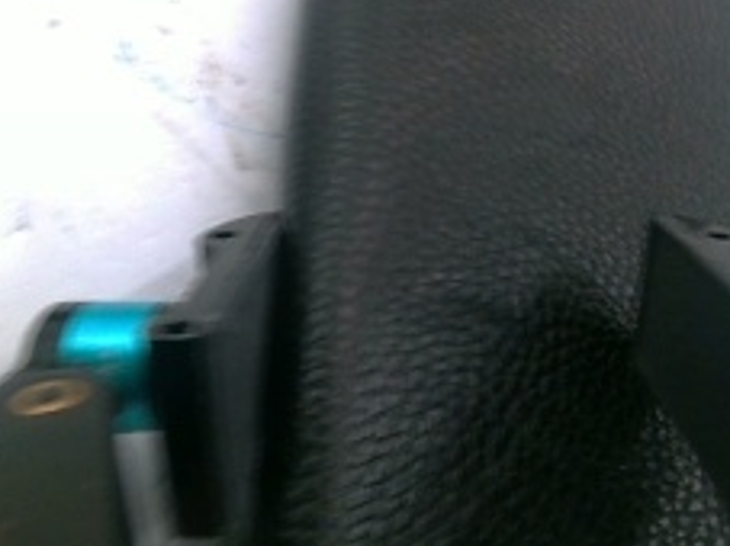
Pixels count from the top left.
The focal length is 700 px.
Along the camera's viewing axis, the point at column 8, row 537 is 50 mm out.
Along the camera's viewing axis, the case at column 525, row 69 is 133 mm out.
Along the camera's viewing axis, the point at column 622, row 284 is 109 mm out.
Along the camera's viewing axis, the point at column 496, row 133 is 121 mm out.
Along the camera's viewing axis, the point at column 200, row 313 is 73 mm out.
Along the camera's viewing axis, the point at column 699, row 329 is 85 mm out.
